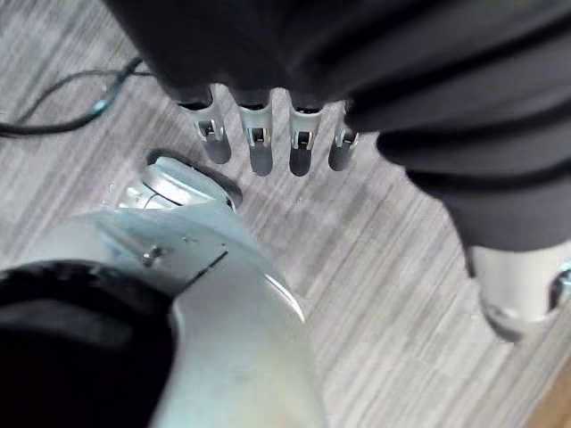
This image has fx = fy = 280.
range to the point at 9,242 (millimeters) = 564
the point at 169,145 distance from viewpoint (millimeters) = 581
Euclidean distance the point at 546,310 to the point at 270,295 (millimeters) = 159
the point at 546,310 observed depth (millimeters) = 98
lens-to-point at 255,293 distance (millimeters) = 189
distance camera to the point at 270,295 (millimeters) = 215
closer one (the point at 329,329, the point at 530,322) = point at 530,322
